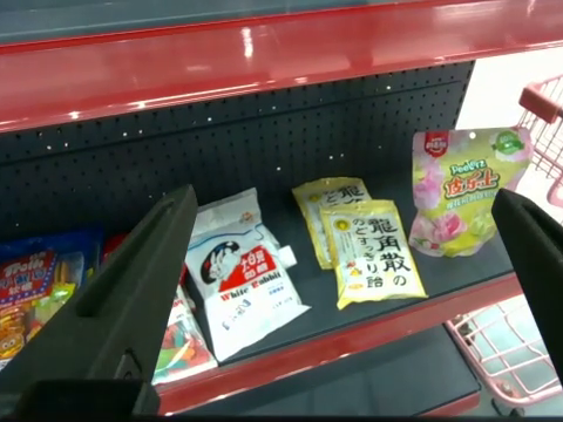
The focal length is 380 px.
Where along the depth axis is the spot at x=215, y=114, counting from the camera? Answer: 59.1 cm
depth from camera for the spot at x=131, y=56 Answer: 20.9 cm
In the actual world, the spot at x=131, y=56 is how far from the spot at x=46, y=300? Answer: 46.3 cm
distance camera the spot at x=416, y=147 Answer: 51.8 cm
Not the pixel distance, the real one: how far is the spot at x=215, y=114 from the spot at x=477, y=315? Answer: 85.1 cm
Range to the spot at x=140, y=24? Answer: 21.0 cm
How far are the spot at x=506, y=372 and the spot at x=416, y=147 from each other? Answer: 67.6 cm
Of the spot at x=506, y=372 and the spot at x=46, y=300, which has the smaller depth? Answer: the spot at x=46, y=300
